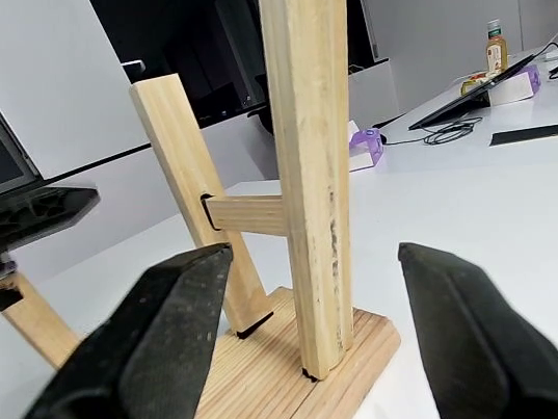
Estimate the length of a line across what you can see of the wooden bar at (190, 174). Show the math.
True size ≈ 20.8 cm
Edges: (152, 79), (251, 326)
Size in pixels = √((251 − 152)² + (326 − 79)²) = 266 px
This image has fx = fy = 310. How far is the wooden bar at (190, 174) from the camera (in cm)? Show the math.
Distance = focal length × true size / size in pixels = 310 × 20.8 / 266 = 24.2 cm
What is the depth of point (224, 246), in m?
0.100
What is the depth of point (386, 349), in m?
0.223
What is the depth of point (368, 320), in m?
0.236
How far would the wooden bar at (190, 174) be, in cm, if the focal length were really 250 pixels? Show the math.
Distance = focal length × true size / size in pixels = 250 × 20.8 / 266 = 19.5 cm
